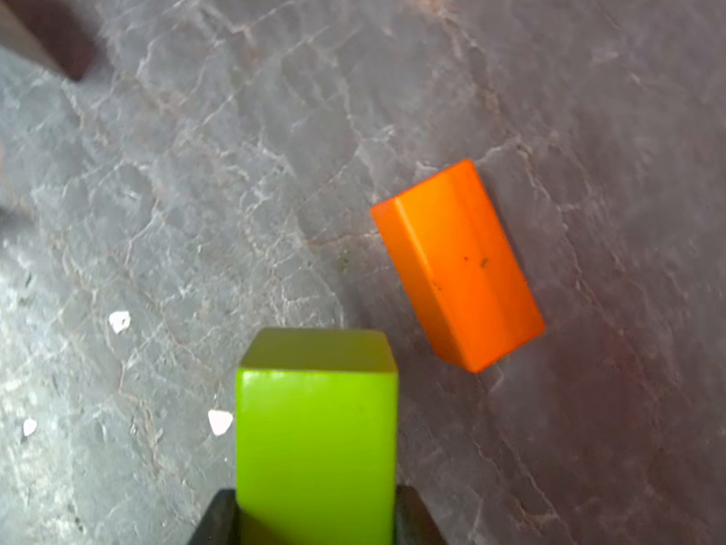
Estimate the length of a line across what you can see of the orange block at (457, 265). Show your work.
Actual size ≈ 5.9 cm
Edges: (420, 182), (499, 359)
Size in pixels = √((499 - 420)² + (359 - 182)²) = 194 px
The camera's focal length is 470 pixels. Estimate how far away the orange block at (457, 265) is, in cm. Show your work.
Distance from the camera = focal length · actual size / size in pixels = 470 · 5.9 / 194 = 14.3 cm
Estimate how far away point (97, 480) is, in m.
0.161
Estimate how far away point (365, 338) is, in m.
0.102
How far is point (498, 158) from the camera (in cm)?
18.6
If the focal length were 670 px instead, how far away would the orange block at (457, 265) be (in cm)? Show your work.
Distance from the camera = focal length · actual size / size in pixels = 670 · 5.9 / 194 = 20.4 cm
